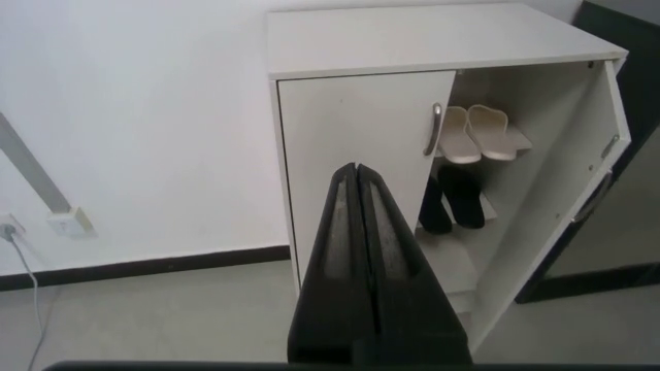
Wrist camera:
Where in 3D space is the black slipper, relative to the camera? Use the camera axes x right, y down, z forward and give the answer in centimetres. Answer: [32.1, -1.1, 82.7]
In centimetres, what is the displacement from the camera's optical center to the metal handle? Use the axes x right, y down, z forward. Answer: [15.3, -5.9, 51.0]
